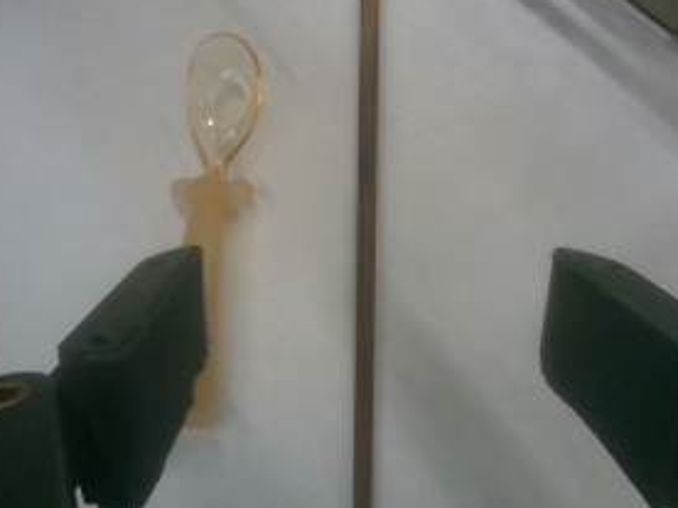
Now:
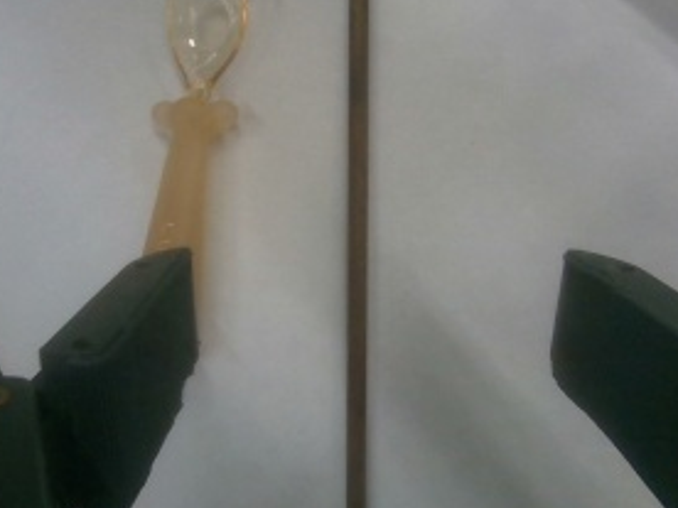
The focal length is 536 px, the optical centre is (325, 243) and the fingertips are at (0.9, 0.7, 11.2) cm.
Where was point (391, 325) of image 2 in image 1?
[398, 379]
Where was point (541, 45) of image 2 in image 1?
[542, 126]
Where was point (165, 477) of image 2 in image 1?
out of view
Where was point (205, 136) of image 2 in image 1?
[221, 211]
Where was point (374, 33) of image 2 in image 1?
[383, 112]
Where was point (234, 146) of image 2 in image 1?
[249, 221]
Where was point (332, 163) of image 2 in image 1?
[342, 238]
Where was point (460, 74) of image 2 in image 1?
[465, 153]
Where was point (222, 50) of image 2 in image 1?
[238, 129]
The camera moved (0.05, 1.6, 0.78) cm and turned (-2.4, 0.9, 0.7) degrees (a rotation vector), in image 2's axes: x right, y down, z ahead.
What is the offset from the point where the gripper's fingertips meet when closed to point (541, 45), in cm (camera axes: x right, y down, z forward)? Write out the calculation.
Match in image 1: (542, 126)
Lens distortion: small
Corrected for the turn = (542, 126) rotated by (2.4, -0.9, -0.7) degrees = (533, 100)
Shift in y = 100 - 45 = 55 px
Pixels from centre = 100 - 243 = -143 px
Depth = (focal length * move down - pixels from centre * move ahead) / shift = (536 * 1.6 - (-143) * 0.78) / 55 = (857.6 - (-111.54)) / 55 = 969.14 / 55 = 17.6 cm
Right of the camera = (x - centre x) * depth / focal length = (541 - 325) * 17.6 / 536 = 7.1 cm
Down from the camera = (y - centre y) * depth / focal length = (45 - 243) * 17.6 / 536 = -6.5 cm
From the fingertips = (right, down, depth) - fingertips = (7.1, -6.5, 17.6) - (0.9, 0.7, 11.2) = (6.2, -7.2, 6.4) cm
Between the fingers? no
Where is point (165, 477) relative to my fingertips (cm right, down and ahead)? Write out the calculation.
Match in image 1: out of view, so can't triangulate
Depth by eye: about 14.9 cm
Right of the camera = (x - centre x) * depth / focal length = (165 - 325) * 14.9 / 536 = -4.4 cm
Down from the camera = (y - centre y) * depth / focal length = (477 - 243) * 14.9 / 536 = 6.5 cm
From the fingertips = (right, down, depth) - fingertips = (-4.4, 6.5, 14.9) - (0.9, 0.7, 11.2) = (-5.3, 5.8, 3.7) cm
Between the fingers? no
